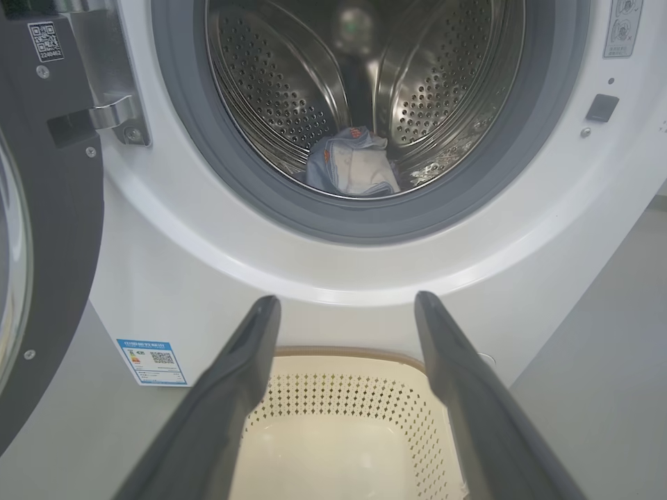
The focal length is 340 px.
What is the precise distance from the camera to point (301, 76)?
533mm

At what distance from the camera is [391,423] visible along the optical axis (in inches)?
18.99

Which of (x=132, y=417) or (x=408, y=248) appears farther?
(x=132, y=417)

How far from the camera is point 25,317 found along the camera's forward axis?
0.702ft

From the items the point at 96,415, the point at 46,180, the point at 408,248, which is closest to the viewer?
the point at 46,180

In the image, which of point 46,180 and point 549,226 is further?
point 549,226

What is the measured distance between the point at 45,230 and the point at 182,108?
0.125 metres

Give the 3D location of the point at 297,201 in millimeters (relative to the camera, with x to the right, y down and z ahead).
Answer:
(-34, -47, 328)

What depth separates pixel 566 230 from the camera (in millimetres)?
318

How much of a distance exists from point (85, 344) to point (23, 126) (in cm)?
48.3

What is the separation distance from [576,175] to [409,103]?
32.5 cm

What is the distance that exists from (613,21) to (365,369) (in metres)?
0.422

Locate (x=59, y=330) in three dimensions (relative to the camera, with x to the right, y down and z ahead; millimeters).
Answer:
(-190, 56, 242)

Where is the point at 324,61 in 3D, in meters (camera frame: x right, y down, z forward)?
(-0.014, -0.300, 0.530)

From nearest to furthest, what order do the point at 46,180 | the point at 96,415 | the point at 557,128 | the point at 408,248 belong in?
the point at 46,180 < the point at 557,128 < the point at 408,248 < the point at 96,415

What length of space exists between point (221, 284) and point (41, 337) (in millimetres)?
154

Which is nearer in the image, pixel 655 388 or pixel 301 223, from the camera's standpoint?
pixel 301 223

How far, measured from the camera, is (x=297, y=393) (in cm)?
46.2

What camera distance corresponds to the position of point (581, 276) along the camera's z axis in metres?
0.357

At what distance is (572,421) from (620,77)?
0.489m

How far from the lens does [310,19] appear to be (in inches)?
19.14

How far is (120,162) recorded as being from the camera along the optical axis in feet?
0.925

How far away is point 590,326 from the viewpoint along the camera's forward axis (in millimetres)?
643
